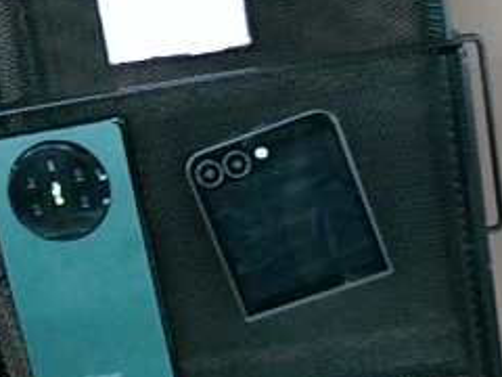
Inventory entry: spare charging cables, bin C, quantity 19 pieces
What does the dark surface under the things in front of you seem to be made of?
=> Black mesh, probably metal
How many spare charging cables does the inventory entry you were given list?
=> 19 pieces
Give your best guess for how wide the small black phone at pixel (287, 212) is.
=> Approx. 68 millimetres.
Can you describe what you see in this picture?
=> Two phones, a longer green one with a round camera area and a shorter black one with two lenses, lie on a dark mesh surface, with a bright white object at the top.
